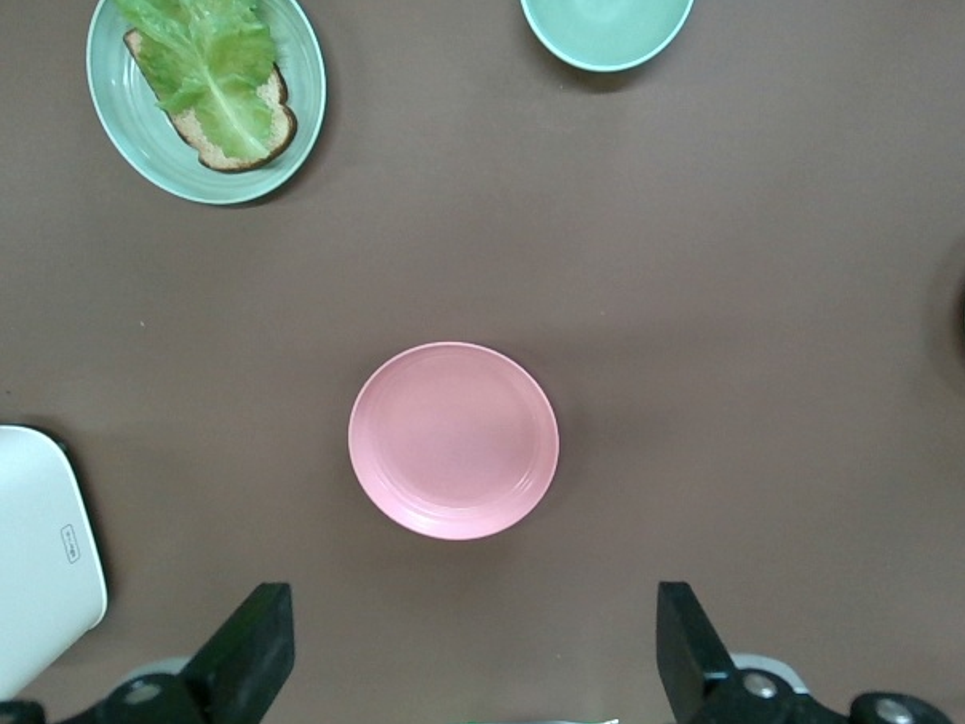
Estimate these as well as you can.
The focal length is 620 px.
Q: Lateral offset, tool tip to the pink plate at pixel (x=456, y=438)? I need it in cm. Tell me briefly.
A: Roughly 4.9 cm to the left.
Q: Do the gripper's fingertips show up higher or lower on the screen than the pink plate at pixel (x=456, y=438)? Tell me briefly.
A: The gripper's fingertips are lower in the photo.
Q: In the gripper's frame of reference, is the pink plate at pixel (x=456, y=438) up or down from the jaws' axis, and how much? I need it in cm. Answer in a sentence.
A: Shift 5.1 cm down.
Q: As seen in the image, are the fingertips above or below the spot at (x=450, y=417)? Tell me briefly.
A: The fingertips appear below the spot at (x=450, y=417) in the image.
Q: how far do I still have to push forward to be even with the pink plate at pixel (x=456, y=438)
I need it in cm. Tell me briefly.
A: 43.7 cm or so.
